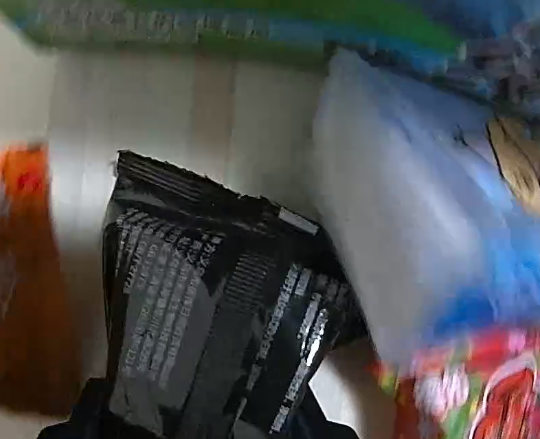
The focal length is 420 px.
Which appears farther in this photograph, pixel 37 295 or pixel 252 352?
pixel 37 295

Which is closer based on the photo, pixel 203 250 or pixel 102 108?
pixel 203 250

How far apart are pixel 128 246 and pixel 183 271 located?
0.01m

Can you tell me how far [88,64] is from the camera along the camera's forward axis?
126 mm

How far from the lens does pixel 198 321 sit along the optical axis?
82 millimetres

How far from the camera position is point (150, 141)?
13.0 centimetres

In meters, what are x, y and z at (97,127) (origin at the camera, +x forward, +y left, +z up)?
(0.127, 0.054, 0.031)

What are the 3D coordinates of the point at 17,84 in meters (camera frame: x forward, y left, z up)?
(0.122, 0.083, 0.049)

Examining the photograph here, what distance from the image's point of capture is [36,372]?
11.8 centimetres

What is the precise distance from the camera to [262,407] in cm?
8.2

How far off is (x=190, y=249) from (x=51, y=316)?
0.07 m

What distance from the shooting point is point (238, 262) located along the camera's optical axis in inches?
3.30

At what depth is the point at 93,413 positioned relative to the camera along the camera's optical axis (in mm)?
81

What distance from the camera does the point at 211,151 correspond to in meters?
0.13

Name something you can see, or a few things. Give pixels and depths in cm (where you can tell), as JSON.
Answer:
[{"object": "blue-white tissue pack", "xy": [467, 237]}, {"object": "black snack packet", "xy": [213, 361], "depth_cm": 8.2}, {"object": "red printed packet", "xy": [481, 409]}]

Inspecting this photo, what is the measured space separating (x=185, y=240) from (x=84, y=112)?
7.2cm
